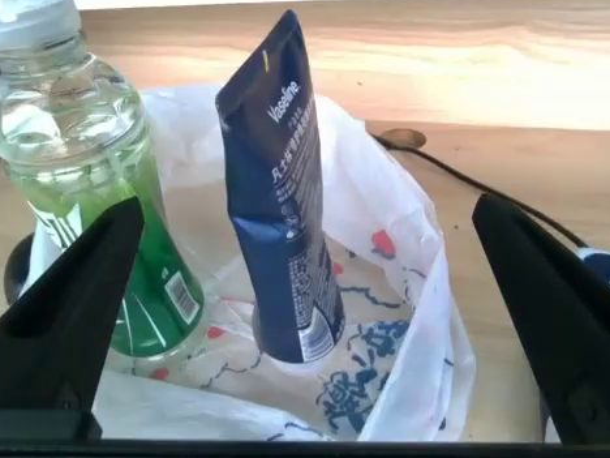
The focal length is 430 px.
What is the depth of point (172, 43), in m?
0.524
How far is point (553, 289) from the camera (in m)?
0.088
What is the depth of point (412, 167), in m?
0.449
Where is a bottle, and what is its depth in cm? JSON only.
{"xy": [65, 116], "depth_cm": 18.0}
